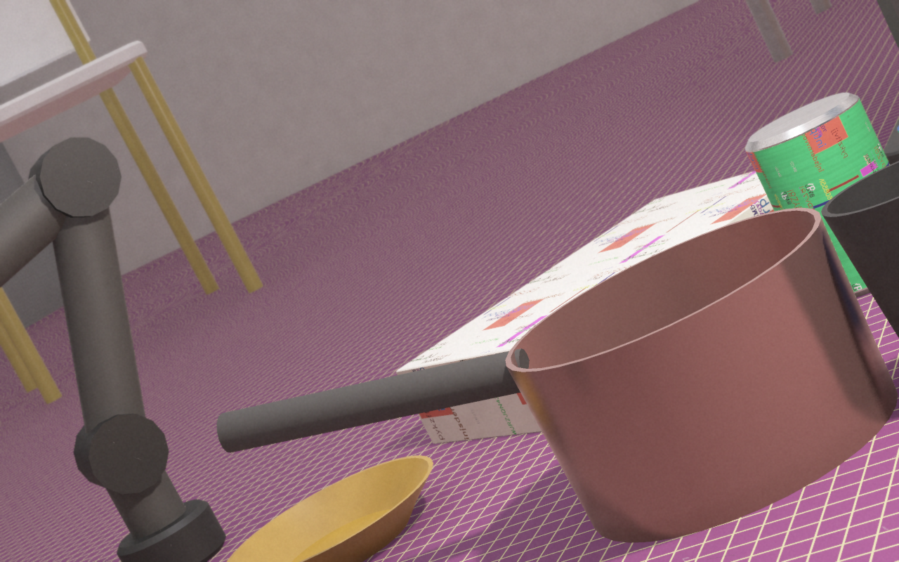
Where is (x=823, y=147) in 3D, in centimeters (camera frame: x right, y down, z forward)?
(22.0, -7.9, 94.7)

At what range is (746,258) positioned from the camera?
857mm

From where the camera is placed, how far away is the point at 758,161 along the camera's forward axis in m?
0.97

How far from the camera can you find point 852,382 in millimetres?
742

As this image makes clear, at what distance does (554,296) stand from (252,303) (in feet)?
4.98

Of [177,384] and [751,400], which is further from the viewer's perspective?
[177,384]

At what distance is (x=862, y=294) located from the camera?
969 mm

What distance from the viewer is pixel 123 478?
1.11 metres

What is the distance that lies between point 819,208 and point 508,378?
254mm

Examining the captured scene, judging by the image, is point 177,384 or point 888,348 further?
point 177,384

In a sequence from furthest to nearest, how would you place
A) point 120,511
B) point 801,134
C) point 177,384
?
point 177,384
point 120,511
point 801,134

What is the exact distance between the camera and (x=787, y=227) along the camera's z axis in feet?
2.71

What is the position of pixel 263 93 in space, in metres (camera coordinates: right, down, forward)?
(-0.562, -0.564, 4.861)

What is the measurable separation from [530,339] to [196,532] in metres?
0.38

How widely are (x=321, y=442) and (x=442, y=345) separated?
233 millimetres

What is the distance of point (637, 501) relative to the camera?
749mm

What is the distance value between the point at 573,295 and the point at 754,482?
36.1 centimetres

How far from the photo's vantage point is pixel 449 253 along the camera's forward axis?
200.7cm

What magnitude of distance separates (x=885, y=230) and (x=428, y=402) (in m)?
0.25

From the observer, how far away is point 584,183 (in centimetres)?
201.8

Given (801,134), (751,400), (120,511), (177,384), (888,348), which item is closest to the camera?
(751,400)

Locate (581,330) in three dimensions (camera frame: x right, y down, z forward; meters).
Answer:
(0.071, 0.027, 0.868)
